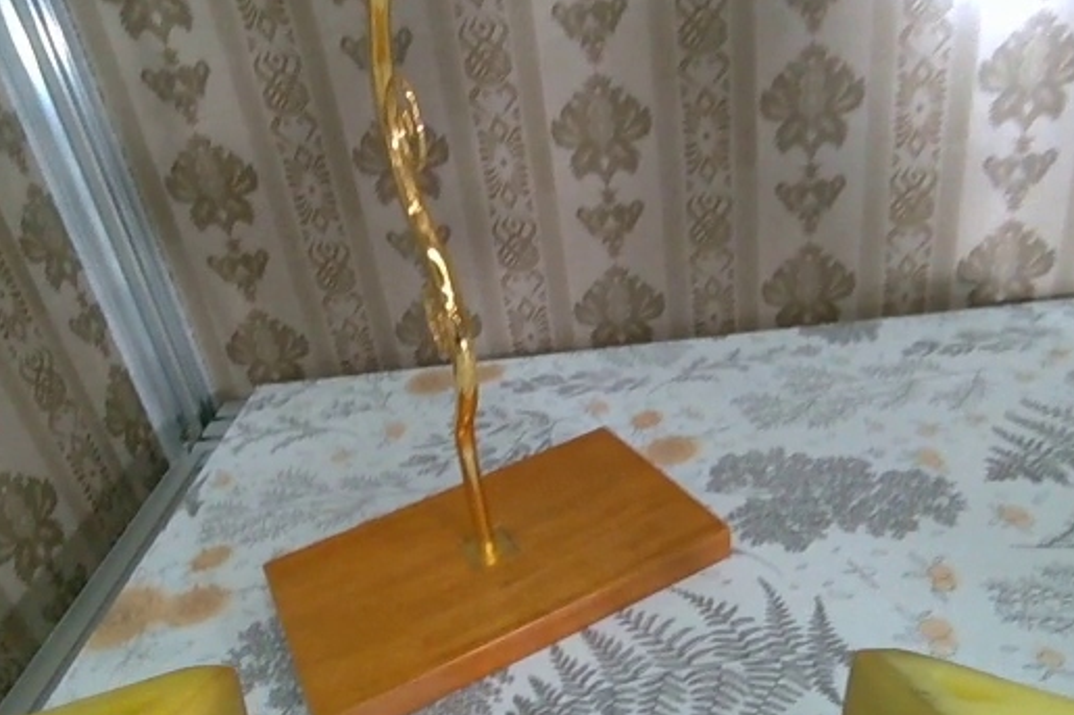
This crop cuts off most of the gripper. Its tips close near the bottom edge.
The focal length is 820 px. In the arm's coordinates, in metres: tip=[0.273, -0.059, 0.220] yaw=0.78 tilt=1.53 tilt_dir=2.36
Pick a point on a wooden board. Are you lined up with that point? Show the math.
Wooden board: pixel (393, 620)
Where the gripper would land, going straight down: below the picture
Error right in the picture ≈ -0.092 m
Error up in the picture ≈ 0.220 m
Picture right, in the arm's axes = (cos(yaw), sin(yaw)) = (cos(0.78), sin(0.78)) = (0.711, 0.703)
Picture up, in the arm's axes = (-sin(yaw), cos(yaw)) = (-0.703, 0.711)
Move = error right · picture right + error up · picture up = -0.092 · (0.711, 0.703) + 0.220 · (-0.703, 0.711) = (-0.220, 0.092) m
Target = tip + move = (0.273, -0.059) + (-0.220, 0.092) = (0.053, 0.033) m
Distance to move = √((-0.220)² + 0.092²) = 0.238 m
Lined up (within 0.02 m)? 0.238 ≥ 0.02, so no
